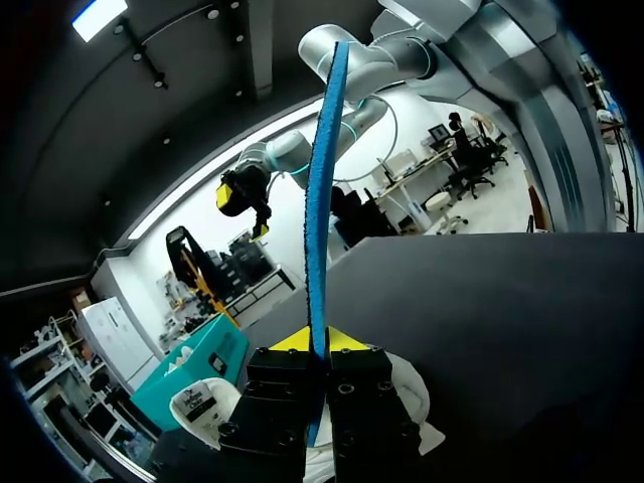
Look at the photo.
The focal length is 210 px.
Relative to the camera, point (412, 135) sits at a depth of 11 ft.
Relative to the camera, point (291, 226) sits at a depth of 10 ft.
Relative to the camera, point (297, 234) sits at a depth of 10 ft.
